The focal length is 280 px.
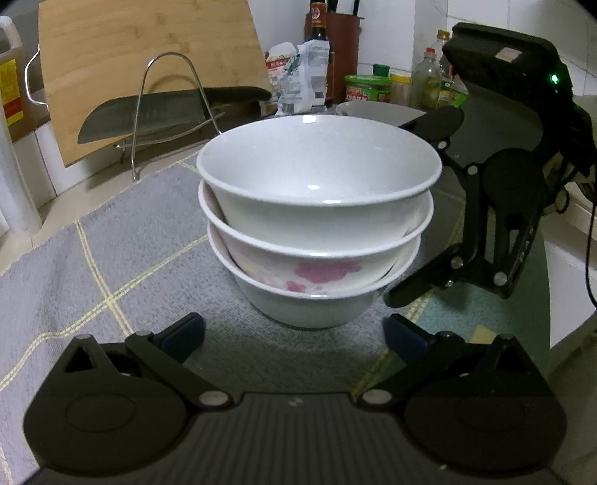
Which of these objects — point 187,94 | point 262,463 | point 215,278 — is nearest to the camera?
point 262,463

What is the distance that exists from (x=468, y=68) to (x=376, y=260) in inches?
6.14

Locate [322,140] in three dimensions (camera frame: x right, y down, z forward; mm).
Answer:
(16, -67, 161)

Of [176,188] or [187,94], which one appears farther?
[187,94]

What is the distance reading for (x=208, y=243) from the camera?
0.672ft

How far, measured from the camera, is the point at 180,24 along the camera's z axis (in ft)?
0.90

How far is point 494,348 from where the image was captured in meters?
0.07

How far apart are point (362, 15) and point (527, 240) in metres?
0.68

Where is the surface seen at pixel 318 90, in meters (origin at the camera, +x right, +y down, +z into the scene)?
(0.044, -0.306, 0.474)

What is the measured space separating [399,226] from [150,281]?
0.16 metres

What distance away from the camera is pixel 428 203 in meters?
0.11

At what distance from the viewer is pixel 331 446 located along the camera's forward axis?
0.141 feet

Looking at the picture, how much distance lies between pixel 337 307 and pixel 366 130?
4.05 inches

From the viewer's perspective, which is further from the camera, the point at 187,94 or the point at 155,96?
the point at 187,94

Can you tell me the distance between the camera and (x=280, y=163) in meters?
0.16

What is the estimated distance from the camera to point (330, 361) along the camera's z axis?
137mm

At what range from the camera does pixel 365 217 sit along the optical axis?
0.08 metres
